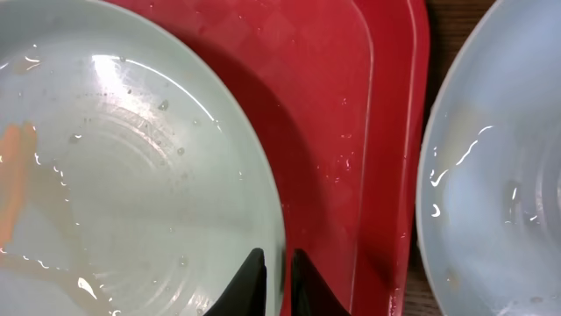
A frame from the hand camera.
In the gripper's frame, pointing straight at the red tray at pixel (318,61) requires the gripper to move up.
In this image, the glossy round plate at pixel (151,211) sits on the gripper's left.
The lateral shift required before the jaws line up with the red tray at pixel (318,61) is 0.016 m right.
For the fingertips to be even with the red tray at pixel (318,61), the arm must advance 0.046 m.
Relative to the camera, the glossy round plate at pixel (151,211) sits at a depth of 0.121 m.
